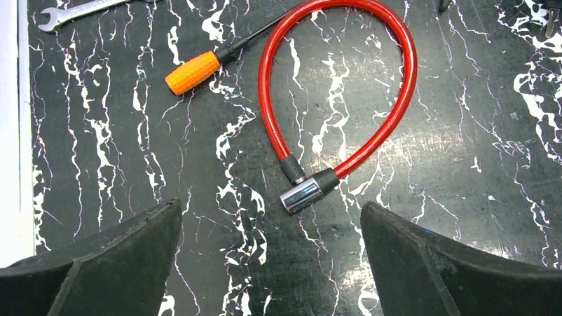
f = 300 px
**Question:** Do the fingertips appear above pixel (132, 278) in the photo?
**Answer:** yes

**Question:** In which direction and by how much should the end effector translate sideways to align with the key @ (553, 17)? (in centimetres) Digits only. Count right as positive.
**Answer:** 29.0

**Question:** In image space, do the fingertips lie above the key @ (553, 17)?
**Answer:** no

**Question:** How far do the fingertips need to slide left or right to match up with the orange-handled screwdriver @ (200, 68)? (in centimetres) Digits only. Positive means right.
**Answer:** -8.0

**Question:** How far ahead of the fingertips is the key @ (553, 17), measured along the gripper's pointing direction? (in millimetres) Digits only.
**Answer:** 238

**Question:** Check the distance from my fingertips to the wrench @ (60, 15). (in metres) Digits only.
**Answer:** 0.438

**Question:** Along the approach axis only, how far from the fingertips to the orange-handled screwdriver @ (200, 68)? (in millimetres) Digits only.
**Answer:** 222

